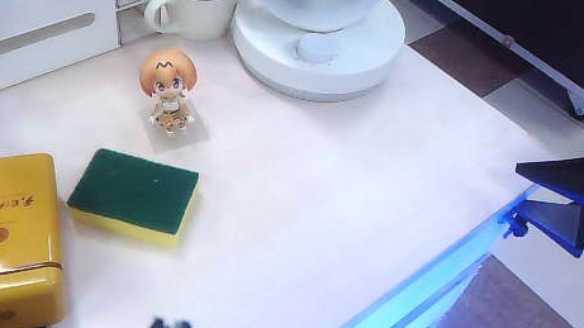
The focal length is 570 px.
* **real distance the mug near column 198, row 19 to the sponge near column 133, row 196:** 26.3 centimeters
* **the sponge near column 133, row 196 longest visible dimension:** 10.5 centimeters
* **the sponge near column 133, row 196 breadth:** 7.1 centimeters
* **the sponge near column 133, row 196 z distance from camera:** 52.1 centimeters
